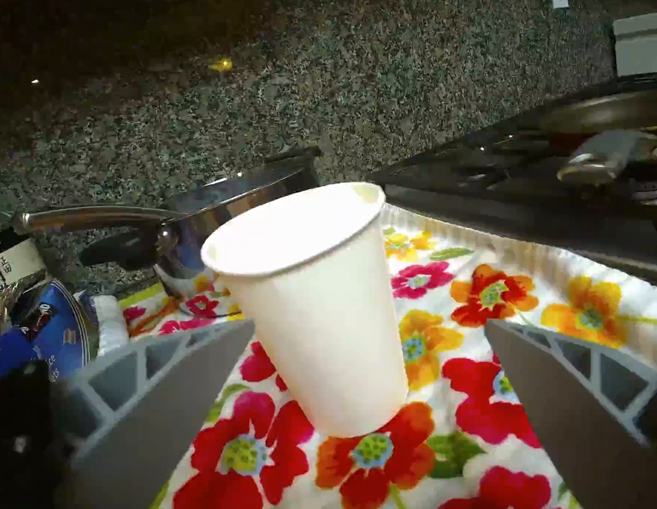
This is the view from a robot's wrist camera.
**distance from camera to the cup at (320,309)?
a) 135 mm
b) 64 mm
c) 31 mm
d) 15 mm**
a)

**State how much farther from the camera the surface at (404,443) is than the surface at (248,289).
a) 31 mm
b) 59 mm**
a)

**The surface at (158,242): more than 100 mm from the lens or not?
a) No
b) Yes**
b)

